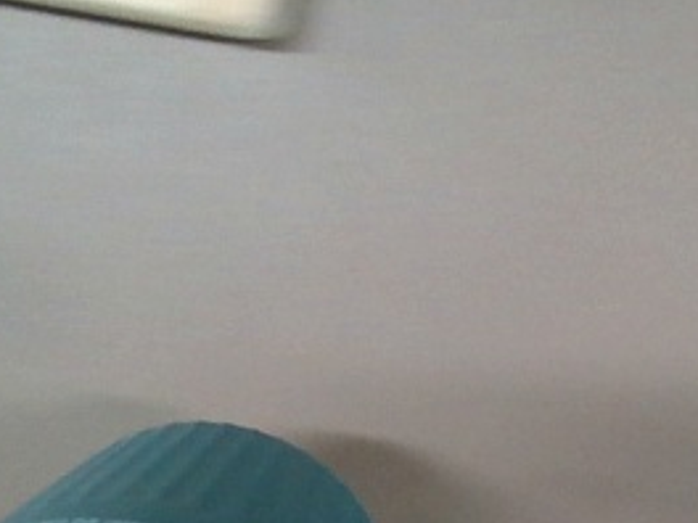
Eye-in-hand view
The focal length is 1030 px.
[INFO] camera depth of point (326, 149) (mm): 247
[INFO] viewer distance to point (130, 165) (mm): 255
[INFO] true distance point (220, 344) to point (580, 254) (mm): 89
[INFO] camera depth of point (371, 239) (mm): 246
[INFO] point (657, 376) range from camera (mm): 236
